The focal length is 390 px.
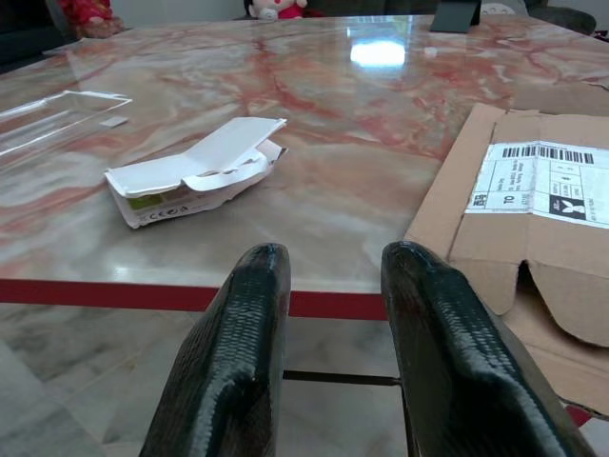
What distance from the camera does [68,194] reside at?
0.264 metres

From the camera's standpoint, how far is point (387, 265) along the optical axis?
9.5 centimetres

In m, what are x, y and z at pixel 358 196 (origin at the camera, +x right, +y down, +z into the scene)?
(0.032, -0.020, 0.245)

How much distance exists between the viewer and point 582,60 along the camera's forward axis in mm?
494

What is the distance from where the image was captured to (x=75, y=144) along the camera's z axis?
13.13 inches

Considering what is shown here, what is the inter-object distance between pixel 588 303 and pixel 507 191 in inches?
3.41

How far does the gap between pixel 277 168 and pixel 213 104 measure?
165 millimetres

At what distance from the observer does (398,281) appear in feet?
0.280

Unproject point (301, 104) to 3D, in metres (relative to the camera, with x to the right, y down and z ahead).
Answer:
(-0.007, -0.125, 0.388)

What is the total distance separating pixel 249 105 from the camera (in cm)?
39.2

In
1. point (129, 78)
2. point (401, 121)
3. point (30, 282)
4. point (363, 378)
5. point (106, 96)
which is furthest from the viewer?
point (363, 378)

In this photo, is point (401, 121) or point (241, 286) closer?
point (241, 286)

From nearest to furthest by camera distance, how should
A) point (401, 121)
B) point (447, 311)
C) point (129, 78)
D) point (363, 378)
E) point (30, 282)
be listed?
point (447, 311) → point (30, 282) → point (401, 121) → point (129, 78) → point (363, 378)

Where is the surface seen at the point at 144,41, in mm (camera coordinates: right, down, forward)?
(-312, -357, 731)

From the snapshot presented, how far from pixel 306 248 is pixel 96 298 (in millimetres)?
113

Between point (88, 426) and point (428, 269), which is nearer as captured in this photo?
point (428, 269)

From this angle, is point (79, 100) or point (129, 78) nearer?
point (79, 100)

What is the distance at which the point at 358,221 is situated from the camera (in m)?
0.223

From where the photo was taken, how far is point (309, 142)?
0.313 meters

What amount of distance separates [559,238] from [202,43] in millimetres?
674

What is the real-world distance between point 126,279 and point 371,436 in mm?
797

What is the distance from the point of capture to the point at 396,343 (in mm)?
88

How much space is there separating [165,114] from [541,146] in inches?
13.05
